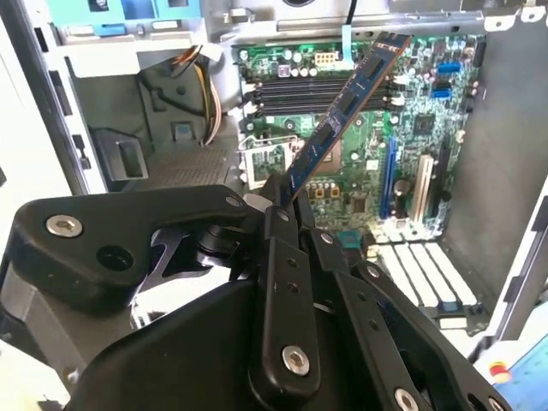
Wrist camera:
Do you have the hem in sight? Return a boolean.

False

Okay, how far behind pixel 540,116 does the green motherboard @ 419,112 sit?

9 centimeters

